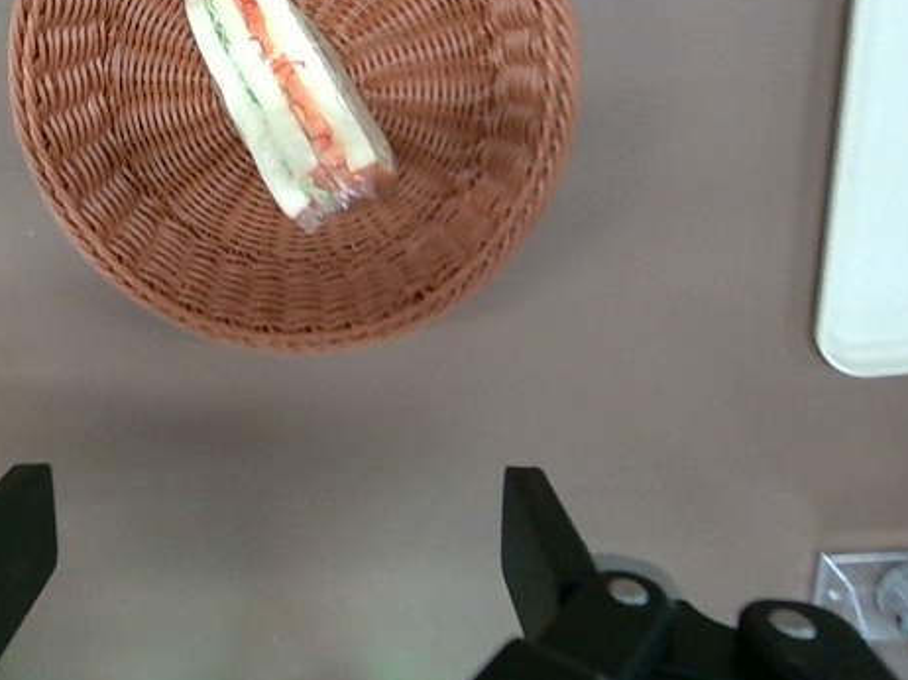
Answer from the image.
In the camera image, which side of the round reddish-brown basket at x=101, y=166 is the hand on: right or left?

Right

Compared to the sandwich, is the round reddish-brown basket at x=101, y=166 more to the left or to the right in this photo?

Left

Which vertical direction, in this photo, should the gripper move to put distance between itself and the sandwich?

Down

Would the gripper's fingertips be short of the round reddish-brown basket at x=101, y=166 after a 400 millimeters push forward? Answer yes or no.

No

